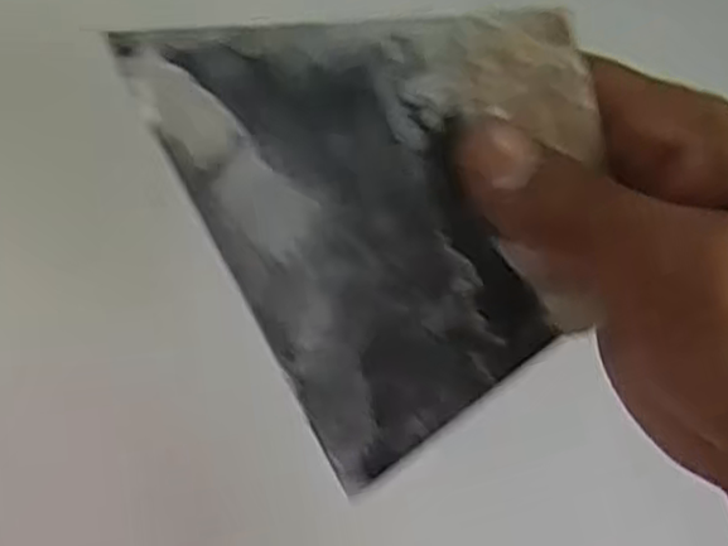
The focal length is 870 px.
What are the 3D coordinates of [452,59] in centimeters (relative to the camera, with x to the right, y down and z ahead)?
(2.0, -4.9, 20.2)

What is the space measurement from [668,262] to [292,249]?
8.8cm

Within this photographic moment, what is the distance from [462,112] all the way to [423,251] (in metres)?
0.04

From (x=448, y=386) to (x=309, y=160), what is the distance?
7.7 centimetres

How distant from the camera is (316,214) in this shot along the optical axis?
0.703ft

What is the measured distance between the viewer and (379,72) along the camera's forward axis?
20.1 cm

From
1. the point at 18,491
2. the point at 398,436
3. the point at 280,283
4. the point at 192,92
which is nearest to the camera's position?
the point at 192,92

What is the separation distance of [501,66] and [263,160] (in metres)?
0.06

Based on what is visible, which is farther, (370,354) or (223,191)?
(370,354)

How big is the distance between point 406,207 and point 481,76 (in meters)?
0.04

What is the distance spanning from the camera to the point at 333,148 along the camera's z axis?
8.16 inches

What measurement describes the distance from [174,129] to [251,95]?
0.02 metres

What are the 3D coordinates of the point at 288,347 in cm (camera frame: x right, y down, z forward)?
(-2.0, 2.0, 23.0)

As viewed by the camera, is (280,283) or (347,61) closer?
(347,61)

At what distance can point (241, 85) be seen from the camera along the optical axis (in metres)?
0.20

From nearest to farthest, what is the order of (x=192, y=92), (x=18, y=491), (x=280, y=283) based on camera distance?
(x=192, y=92), (x=280, y=283), (x=18, y=491)

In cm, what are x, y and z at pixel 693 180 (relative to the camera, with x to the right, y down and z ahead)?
(7.5, -2.1, 20.1)

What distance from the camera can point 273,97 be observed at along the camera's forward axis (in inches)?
7.88

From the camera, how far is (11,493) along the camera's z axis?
1.991ft

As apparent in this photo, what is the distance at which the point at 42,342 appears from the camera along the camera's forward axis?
528 millimetres

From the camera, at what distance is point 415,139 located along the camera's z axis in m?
0.21

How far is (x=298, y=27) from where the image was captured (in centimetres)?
19.4

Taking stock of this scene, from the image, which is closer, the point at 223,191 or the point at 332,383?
the point at 223,191
